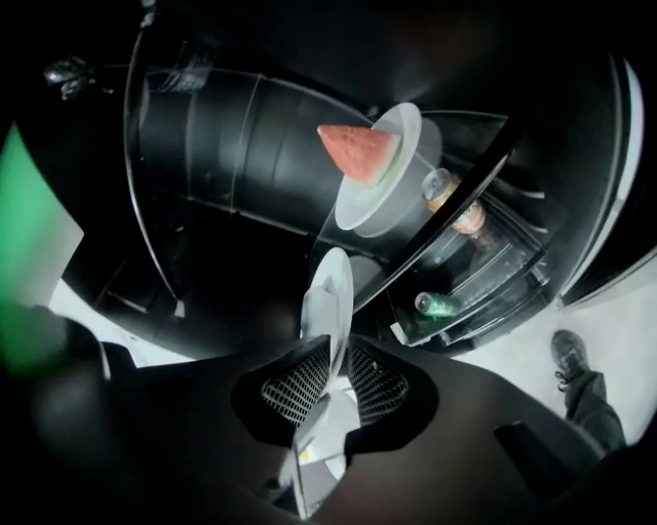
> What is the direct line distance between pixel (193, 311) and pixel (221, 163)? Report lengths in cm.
I'd say 27.3 centimeters.
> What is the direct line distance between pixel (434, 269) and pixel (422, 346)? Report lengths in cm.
I'd say 24.6 centimeters.
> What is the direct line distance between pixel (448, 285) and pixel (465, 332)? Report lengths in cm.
I'd say 14.5 centimeters.
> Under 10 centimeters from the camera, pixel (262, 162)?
no
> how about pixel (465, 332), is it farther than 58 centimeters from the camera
no
